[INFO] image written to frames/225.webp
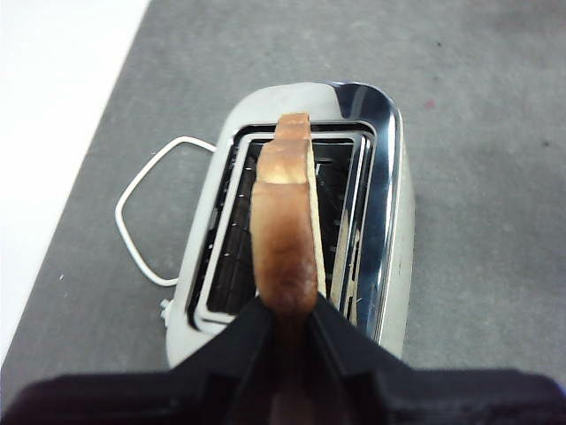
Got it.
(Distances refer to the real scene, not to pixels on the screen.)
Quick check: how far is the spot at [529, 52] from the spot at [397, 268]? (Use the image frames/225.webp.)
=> 34.8 cm.
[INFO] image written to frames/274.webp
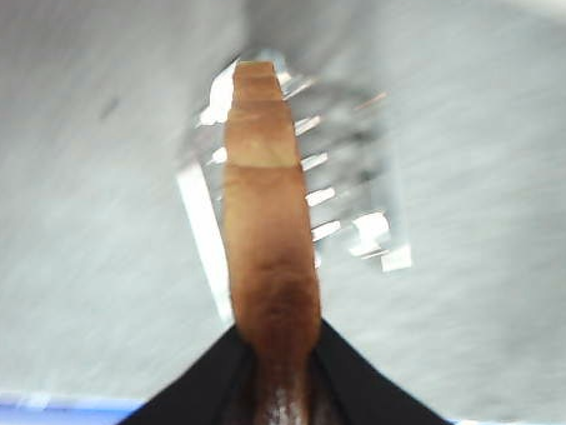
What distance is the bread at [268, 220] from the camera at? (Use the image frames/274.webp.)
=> 10.4 cm.
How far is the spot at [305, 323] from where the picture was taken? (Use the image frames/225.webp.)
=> 10.5 cm.
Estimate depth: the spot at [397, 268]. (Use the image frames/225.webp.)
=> 29.8 cm.
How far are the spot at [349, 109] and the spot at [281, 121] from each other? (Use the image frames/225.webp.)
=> 16.5 cm.
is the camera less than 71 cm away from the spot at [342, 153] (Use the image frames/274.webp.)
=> Yes.
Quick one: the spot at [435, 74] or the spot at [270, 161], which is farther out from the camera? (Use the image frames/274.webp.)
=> The spot at [435, 74].
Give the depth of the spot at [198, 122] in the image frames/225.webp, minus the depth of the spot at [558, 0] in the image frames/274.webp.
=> 32.8 cm.
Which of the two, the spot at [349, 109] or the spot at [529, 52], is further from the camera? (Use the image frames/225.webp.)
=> The spot at [529, 52].
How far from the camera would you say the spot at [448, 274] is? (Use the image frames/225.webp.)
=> 41.4 cm.
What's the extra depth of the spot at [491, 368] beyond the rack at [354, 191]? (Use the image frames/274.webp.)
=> 6.8 cm.
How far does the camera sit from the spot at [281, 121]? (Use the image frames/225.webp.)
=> 15.6 cm.
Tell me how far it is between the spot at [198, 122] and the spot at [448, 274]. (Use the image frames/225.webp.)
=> 41.1 cm.
